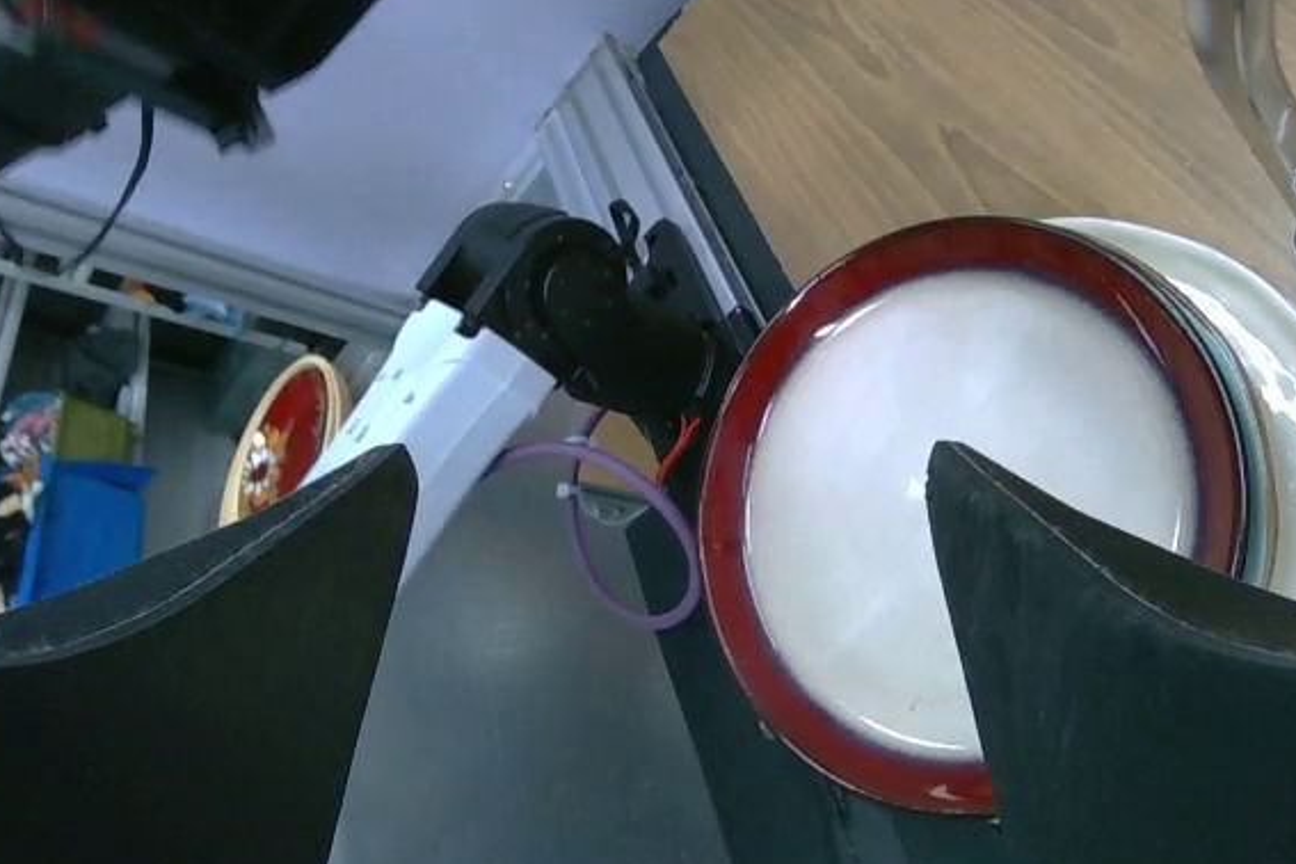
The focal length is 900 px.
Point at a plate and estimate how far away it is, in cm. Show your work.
Location: (1002, 334)
Edge pixels: (750, 693), (1156, 294)
Apparent size = sqrt((1156 - 750)^2 + (693 - 294)^2) = 569 px
Real size: about 19.5 cm
Distance from the camera = focal length * real size / apparent size = 900 * 19.5 / 569 = 30.8 cm
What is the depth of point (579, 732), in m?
0.476
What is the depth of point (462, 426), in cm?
38.8
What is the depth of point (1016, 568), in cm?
10.9
